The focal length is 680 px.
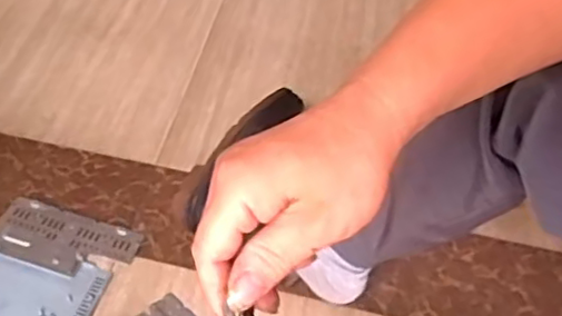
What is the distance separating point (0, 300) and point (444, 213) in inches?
19.44

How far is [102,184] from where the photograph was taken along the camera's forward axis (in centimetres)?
88.3

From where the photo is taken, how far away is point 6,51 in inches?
41.78

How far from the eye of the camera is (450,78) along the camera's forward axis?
1.161 feet

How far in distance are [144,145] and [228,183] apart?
63.5cm

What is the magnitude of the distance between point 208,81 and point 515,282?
1.658 ft

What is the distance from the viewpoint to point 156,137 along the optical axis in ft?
3.125

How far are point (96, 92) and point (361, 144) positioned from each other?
29.54 inches

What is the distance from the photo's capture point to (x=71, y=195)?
34.02 inches

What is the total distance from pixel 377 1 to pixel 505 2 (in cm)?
87.9

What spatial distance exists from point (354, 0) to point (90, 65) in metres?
0.480

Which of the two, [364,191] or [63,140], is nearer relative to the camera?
[364,191]

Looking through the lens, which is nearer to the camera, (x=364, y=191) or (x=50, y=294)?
(x=364, y=191)

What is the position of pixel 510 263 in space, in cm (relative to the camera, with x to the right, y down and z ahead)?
(26.9, 12.5, 86.8)

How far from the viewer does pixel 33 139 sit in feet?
3.059

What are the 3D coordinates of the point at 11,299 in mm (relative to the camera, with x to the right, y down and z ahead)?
(-309, 163, 753)

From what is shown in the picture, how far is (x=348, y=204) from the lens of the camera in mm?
331

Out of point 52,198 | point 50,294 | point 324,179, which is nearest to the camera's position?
point 324,179

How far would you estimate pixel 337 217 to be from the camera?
0.331 metres

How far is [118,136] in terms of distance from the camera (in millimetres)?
949

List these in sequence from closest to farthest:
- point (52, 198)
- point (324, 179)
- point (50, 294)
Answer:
point (324, 179) → point (50, 294) → point (52, 198)

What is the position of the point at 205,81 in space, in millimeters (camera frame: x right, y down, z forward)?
(-118, -118, 1050)
